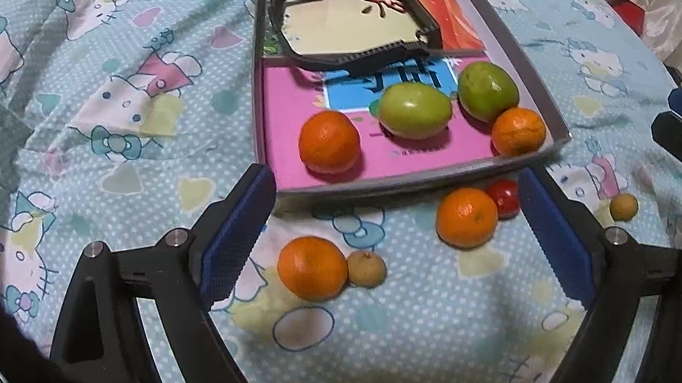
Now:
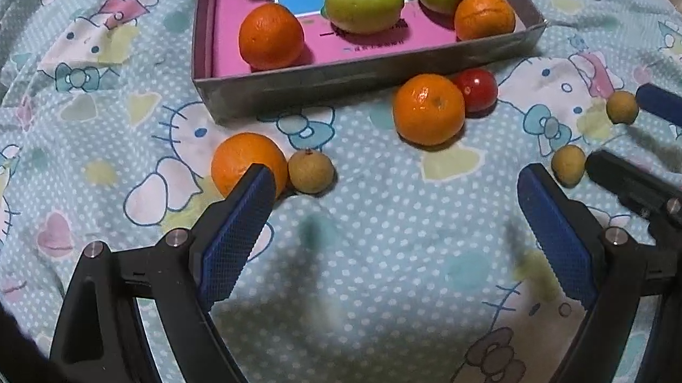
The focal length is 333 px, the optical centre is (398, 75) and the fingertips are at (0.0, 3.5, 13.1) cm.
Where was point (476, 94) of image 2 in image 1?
[507, 204]
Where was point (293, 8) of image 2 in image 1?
[344, 103]
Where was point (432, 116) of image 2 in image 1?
[472, 228]
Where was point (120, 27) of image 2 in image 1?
[162, 96]
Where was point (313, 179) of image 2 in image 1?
[369, 278]
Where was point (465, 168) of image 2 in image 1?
[493, 268]
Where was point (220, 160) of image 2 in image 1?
[286, 257]
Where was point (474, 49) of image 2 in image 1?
[509, 164]
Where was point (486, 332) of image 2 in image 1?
out of view
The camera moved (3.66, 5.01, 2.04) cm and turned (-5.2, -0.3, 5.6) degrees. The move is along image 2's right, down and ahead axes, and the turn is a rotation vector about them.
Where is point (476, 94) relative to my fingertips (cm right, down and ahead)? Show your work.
In image 1: (507, 204)
Lens distortion: too large to triangulate
Estimated depth ≈ 19.0 cm
Right of the camera = (x - centre x) × depth / focal length = (476 - 398) × 19.0 / 333 = 4.5 cm
Down from the camera = (y - centre y) × depth / focal length = (94 - 75) × 19.0 / 333 = 1.1 cm
From the fingertips = (right, down, depth) - fingertips = (4.5, 1.1, 19.0) - (0.0, 3.5, 13.1) = (4.5, -2.4, 5.9) cm
Would closing now pinch that exact spot? no
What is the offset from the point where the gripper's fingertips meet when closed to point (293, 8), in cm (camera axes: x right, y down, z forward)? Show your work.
In image 1: (344, 103)
Lens distortion: small
Without the rotation = (344, 103) rotated by (5.2, 0.3, -5.6) degrees = (348, 78)
Parallax in y = 78 - 8 = 70 px
Pixels from centre = 78 - 75 = 3 px
Depth = (focal length × move down - pixels from centre × move ahead) / parallax = (333 × 5.01 - 3 × 2.04) / 70 = (1668.33 - 6.12) / 70 = 1662.21 / 70 = 23.7 cm
Right of the camera ≈ -7.9 cm
Down from the camera ≈ -5.0 cm
From the fingertips = (right, down, depth) - fingertips = (-7.9, -5.0, 23.7) - (0.0, 3.5, 13.1) = (-7.9, -8.5, 10.6) cm
Would closing now pinch that exact spot? no
